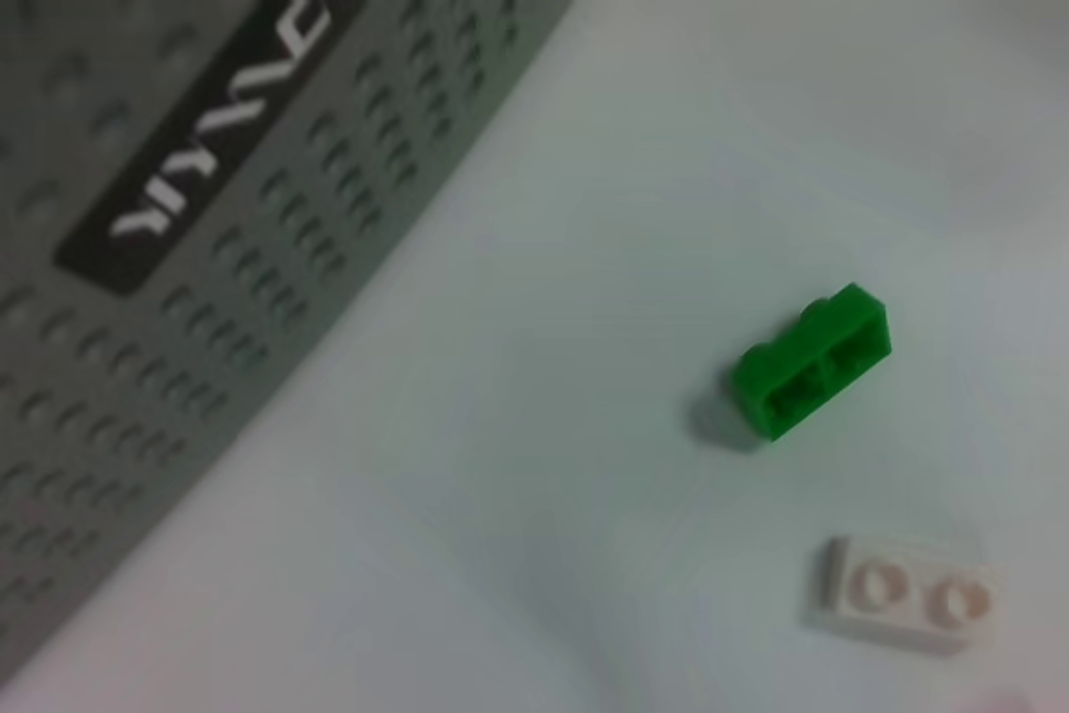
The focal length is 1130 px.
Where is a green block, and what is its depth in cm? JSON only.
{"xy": [812, 360], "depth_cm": 22.0}
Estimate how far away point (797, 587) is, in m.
0.227
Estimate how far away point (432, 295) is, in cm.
23.0
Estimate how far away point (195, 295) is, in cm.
14.9
